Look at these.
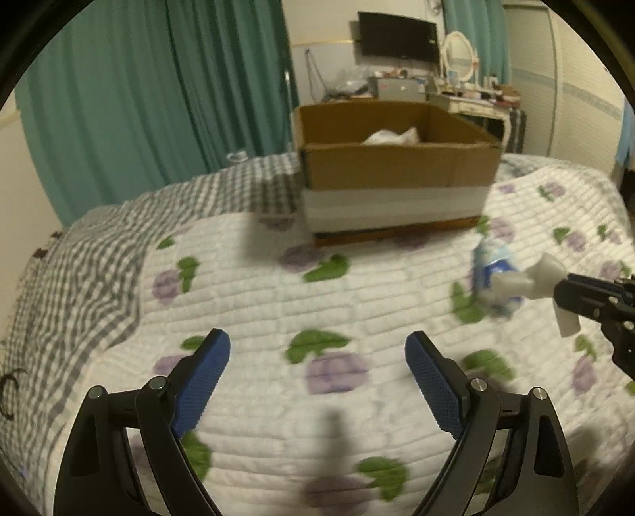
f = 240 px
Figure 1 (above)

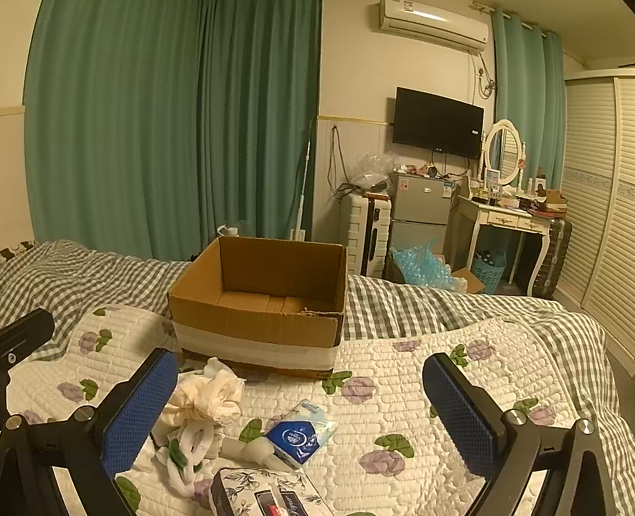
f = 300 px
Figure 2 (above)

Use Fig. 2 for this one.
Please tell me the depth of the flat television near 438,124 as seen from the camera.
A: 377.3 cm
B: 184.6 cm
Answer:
B
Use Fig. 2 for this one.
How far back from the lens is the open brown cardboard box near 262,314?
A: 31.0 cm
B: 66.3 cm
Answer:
A
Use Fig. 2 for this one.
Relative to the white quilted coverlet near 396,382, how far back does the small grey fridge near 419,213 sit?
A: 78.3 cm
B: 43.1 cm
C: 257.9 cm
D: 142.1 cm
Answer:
D
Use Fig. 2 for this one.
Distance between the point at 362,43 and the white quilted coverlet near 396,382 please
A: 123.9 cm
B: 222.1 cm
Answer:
B
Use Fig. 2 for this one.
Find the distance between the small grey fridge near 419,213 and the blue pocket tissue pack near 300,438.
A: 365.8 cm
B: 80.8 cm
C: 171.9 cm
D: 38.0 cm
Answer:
C
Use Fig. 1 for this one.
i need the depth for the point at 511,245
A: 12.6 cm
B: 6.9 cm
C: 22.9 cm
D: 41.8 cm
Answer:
C
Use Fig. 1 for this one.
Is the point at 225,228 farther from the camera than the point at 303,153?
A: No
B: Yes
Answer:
B
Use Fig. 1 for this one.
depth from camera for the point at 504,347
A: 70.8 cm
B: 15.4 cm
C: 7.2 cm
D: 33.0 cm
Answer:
B
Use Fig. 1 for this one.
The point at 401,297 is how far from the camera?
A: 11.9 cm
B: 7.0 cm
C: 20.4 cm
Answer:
C
